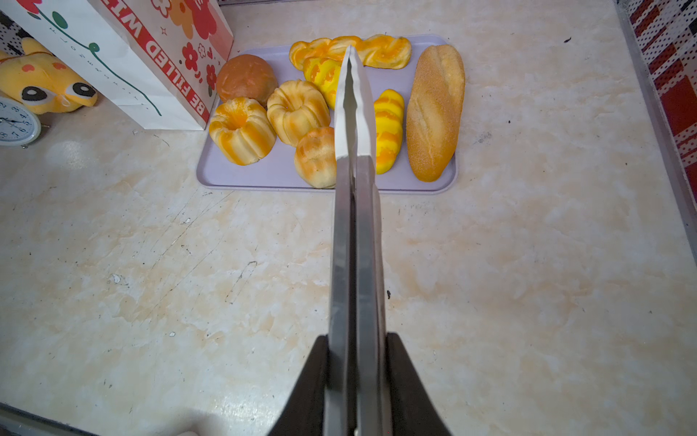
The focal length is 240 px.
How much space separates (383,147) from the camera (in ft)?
1.017

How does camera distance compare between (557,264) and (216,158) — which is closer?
(557,264)

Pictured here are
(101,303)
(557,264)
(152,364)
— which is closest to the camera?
(557,264)

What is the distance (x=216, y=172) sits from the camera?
376mm

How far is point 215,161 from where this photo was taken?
384 millimetres

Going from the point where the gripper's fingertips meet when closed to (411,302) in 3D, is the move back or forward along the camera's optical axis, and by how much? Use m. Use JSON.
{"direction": "forward", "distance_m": 0.183}

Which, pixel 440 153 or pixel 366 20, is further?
pixel 366 20

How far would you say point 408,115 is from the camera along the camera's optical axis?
1.030ft

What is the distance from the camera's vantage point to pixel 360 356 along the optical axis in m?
0.087

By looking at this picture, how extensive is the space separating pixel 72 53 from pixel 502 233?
0.565m

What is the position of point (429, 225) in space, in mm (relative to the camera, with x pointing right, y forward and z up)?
(94, 305, -14)

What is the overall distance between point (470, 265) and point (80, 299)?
1.703 feet

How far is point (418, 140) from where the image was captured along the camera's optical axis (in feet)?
0.976

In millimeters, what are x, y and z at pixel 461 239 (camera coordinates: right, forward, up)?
(130, 293, -29)

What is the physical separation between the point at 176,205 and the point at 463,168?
41.8 cm

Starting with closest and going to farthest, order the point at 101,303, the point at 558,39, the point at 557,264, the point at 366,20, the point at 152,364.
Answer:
the point at 557,264 → the point at 152,364 → the point at 101,303 → the point at 558,39 → the point at 366,20

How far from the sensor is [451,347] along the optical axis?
0.257 metres

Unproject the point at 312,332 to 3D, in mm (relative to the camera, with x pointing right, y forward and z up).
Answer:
(-47, 281, -129)

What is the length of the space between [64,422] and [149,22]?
0.463 meters

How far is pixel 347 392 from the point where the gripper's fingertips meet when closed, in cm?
1.3

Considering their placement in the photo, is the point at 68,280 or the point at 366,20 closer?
the point at 68,280

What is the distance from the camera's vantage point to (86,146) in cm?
44.1

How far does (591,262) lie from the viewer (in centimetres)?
26.6

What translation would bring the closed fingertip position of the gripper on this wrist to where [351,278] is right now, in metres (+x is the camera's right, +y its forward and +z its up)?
(0.000, 0.004, 0.026)

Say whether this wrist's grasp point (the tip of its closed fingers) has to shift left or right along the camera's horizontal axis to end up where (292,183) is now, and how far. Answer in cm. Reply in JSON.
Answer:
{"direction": "left", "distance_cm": 8.6}

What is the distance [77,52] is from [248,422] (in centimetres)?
45.7

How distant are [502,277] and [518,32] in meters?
0.369
